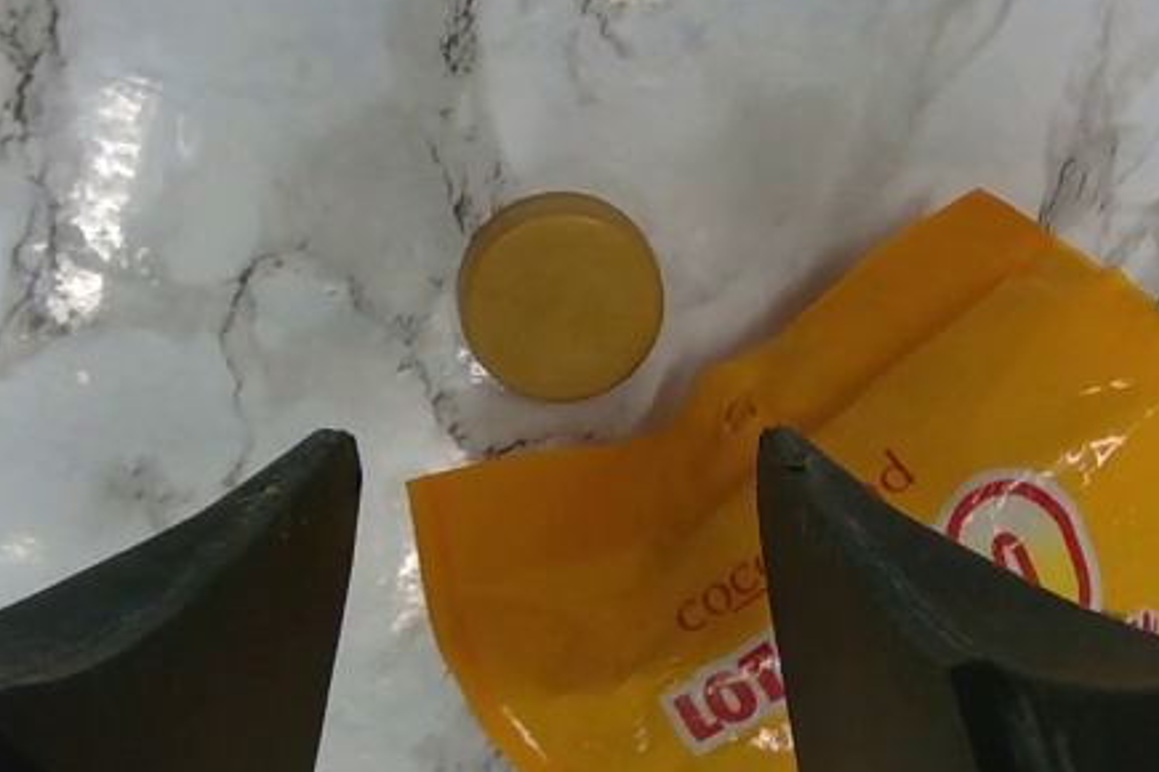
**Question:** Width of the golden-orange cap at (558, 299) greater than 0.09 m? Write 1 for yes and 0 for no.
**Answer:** 0

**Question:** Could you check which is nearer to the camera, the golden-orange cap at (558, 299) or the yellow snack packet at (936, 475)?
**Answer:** the yellow snack packet

